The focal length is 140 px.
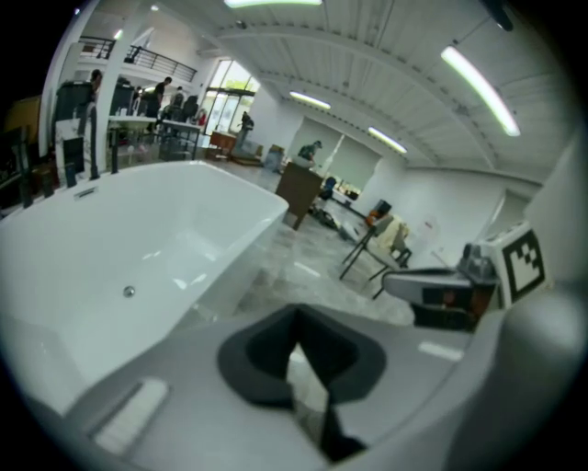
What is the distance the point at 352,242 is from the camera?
238.4 centimetres

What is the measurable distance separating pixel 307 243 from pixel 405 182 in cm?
488.1

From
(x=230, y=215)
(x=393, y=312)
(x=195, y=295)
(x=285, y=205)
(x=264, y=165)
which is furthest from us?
(x=264, y=165)

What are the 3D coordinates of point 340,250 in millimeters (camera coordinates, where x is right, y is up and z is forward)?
(640, -202, 1900)

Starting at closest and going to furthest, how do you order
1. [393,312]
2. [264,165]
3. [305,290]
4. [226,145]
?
1. [305,290]
2. [393,312]
3. [226,145]
4. [264,165]

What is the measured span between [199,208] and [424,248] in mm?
3801

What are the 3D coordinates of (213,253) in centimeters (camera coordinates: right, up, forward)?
(-52.4, -11.0, 81.5)

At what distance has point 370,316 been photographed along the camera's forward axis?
1.075m

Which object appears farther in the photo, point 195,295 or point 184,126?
point 184,126

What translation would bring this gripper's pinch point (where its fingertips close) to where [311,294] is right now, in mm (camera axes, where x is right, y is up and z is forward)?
(123, -402, 919)

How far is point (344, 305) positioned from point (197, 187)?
1430 millimetres

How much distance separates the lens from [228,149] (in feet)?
10.477

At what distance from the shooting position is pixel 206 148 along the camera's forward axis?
2.786 metres

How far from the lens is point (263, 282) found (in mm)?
933

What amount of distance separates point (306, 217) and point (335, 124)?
427.8cm

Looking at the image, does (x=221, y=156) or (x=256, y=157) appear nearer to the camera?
(x=221, y=156)

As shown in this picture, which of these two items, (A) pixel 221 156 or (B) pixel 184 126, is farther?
(A) pixel 221 156

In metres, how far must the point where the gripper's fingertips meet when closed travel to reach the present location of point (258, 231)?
0.340

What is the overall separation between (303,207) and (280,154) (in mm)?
3967

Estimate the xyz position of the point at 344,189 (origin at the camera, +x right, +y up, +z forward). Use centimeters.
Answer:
(189.6, 180.0, 506.0)

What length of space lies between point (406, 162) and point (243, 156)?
5756 millimetres

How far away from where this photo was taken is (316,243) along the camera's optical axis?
176.0 centimetres

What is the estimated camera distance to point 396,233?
4.348ft

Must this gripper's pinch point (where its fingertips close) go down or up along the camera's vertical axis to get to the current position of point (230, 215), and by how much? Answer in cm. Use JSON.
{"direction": "up", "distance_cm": 18.1}

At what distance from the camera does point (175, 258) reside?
25.13 inches

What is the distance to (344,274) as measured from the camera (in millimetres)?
1335

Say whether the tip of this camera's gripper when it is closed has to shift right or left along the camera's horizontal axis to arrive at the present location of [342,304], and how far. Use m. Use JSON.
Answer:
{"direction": "right", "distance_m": 0.392}
